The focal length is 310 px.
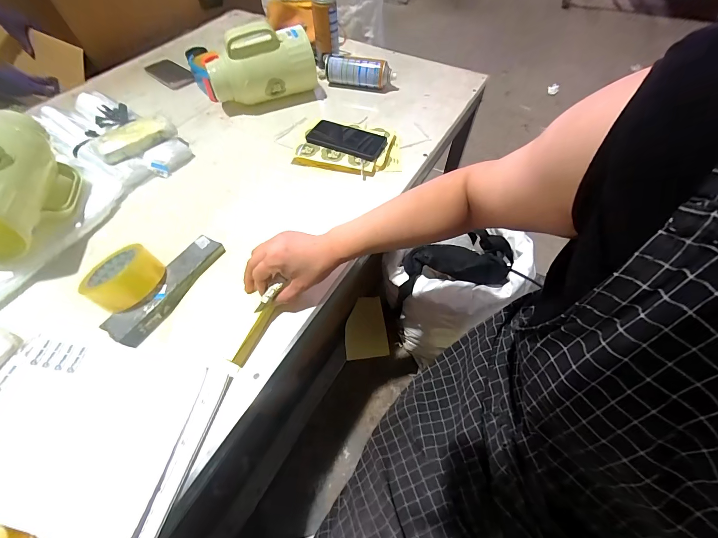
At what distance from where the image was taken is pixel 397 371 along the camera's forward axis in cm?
90.4

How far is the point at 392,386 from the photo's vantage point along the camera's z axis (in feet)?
2.88

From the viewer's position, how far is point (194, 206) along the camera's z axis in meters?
0.69

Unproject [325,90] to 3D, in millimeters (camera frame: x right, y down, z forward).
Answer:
(-96, -512, 886)

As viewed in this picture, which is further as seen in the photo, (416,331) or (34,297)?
(416,331)

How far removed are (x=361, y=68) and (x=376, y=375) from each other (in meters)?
0.85

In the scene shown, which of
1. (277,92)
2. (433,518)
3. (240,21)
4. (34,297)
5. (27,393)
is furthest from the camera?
(240,21)

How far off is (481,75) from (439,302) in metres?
0.65

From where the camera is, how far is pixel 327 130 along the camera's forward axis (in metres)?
0.69

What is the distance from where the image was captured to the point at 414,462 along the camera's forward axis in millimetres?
392

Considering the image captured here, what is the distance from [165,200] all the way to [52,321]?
0.31m

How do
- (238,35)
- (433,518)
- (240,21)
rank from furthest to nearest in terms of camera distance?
(240,21) → (238,35) → (433,518)

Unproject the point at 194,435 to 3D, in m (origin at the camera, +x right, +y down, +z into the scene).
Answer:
(-0.205, 0.207, 0.384)

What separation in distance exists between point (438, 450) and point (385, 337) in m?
0.56

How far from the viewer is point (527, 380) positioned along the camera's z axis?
27.9cm

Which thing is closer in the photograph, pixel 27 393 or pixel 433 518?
pixel 433 518

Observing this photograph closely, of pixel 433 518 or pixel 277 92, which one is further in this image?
pixel 277 92

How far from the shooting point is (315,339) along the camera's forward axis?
0.88m

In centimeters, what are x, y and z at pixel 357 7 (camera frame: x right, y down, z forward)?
(-0.6, -87.8, 103.8)

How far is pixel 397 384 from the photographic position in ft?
2.90

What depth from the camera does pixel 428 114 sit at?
79.6 centimetres

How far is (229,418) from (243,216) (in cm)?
44.6

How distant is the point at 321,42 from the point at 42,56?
3.358 feet
